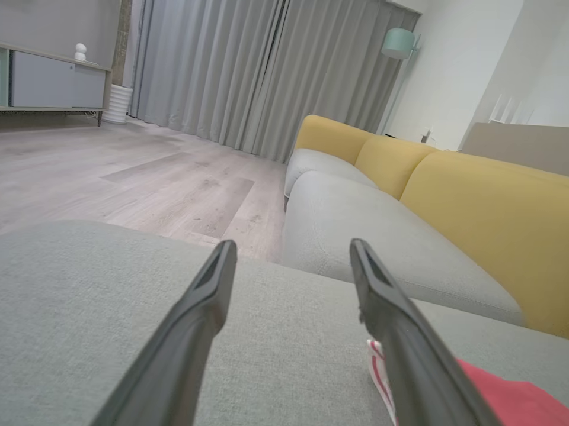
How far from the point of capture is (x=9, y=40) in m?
1.847

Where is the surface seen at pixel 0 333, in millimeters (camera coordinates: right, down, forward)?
(-212, 90, 205)

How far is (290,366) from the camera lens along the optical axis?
0.246 metres

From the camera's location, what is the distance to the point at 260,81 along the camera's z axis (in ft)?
11.419

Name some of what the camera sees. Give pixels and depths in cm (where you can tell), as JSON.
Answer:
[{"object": "grey cushion", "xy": [60, 308], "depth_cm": 24.3}, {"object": "red garment", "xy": [511, 399]}]

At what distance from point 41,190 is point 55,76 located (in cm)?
121.1

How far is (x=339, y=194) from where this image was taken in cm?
110.4

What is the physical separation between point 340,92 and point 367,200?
2776mm

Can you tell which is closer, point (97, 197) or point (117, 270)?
point (117, 270)

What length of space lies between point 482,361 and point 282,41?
12.173 ft

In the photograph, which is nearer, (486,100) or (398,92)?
(486,100)

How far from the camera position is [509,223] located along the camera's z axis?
85.2cm

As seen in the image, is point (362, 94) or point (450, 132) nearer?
point (450, 132)

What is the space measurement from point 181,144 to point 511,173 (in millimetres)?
2760

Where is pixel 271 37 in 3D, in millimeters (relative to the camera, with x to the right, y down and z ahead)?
(-146, -1999, 3342)

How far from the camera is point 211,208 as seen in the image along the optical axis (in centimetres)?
157.7

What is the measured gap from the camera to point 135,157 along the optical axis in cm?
206.7

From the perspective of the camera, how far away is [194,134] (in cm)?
366.4
